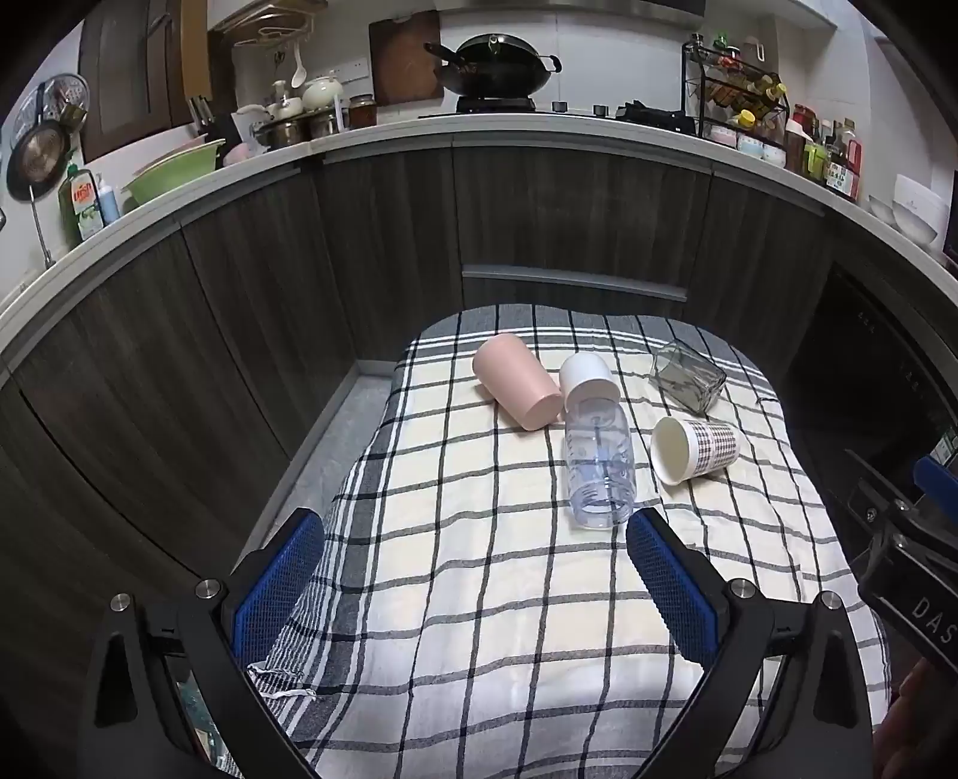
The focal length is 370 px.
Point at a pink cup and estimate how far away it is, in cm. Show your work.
Position in the image: (510, 371)
Edges: (485, 341), (550, 422)
Size in the image = sqrt((550 - 485)^2 + (422 - 341)^2) = 104 px
Actual size: about 12.1 cm
Depth = focal length * actual size / size in the image = 370 * 12.1 / 104 = 43.0 cm
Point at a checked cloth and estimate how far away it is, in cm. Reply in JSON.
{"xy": [464, 631], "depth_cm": 26.3}
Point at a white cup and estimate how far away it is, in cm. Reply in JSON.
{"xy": [687, 447], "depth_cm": 32.0}
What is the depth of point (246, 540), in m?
0.72
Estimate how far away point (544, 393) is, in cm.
39.2
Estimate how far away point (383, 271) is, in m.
0.95
